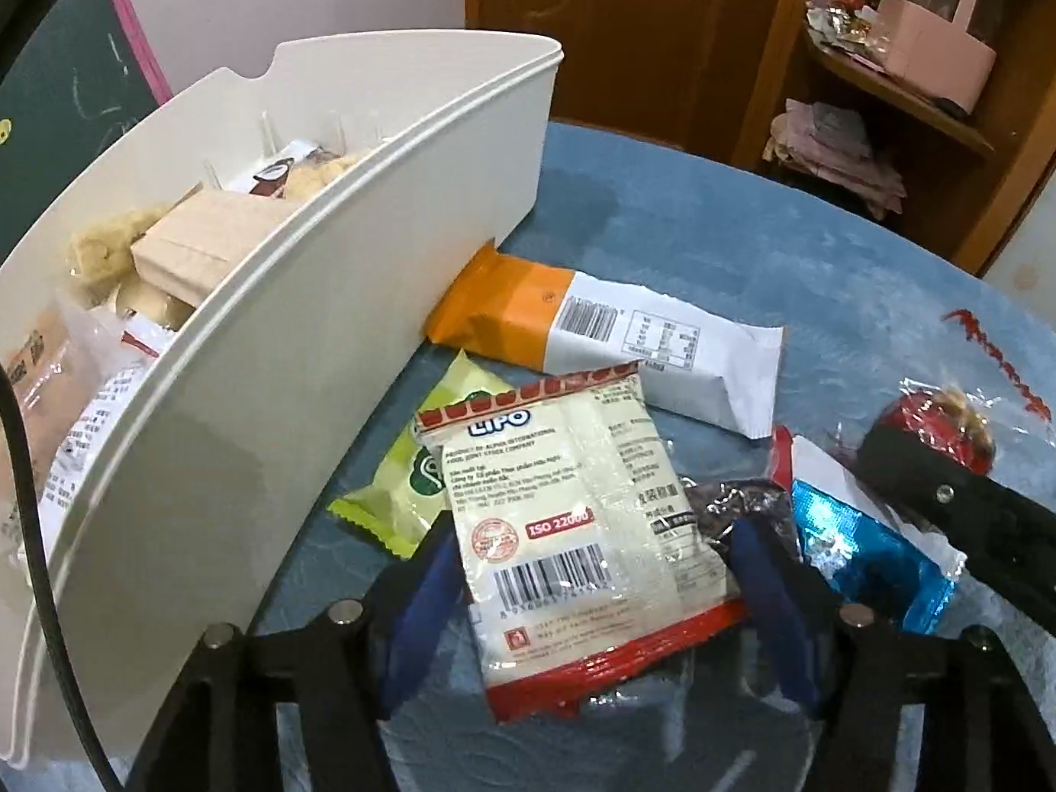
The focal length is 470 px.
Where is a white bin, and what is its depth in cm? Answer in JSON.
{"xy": [198, 494], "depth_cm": 7.5}
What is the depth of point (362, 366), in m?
0.131
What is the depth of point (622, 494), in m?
0.108
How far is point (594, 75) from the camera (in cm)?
109.8
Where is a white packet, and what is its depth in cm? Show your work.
Position in the image: (710, 370)
Edges: (555, 319), (775, 386)
Size in pixels = √((775 - 555)² + (386 - 319)²) = 230 px
Physical size ≈ 8.2 cm
Distance = focal length × physical size / size in pixels = 470 × 8.2 / 230 = 16.8 cm
